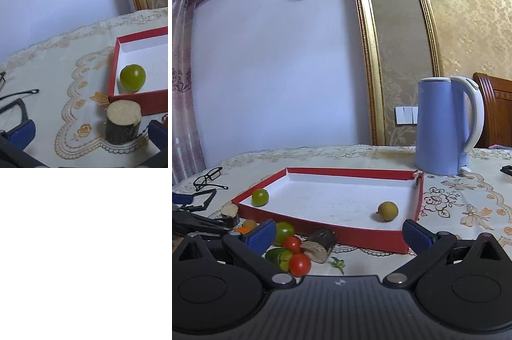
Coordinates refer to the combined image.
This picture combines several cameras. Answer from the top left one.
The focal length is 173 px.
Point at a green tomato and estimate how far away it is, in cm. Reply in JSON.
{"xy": [133, 77], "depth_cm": 21.3}
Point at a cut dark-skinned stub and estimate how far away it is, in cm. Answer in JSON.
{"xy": [123, 121], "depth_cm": 15.2}
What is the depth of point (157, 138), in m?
0.113
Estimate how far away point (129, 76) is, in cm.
21.4
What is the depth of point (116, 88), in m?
0.221
